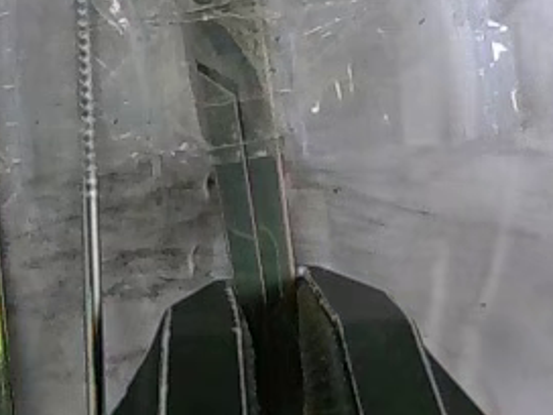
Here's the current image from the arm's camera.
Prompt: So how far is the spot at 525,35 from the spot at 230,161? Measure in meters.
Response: around 0.045m

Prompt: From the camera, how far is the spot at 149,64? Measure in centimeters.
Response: around 10.9cm

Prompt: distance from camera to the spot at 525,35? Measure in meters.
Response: around 0.116m

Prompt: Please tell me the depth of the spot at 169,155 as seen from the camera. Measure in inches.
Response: around 4.2in

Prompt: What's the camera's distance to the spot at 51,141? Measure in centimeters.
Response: around 10.7cm

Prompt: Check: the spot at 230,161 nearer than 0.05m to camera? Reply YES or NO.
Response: NO

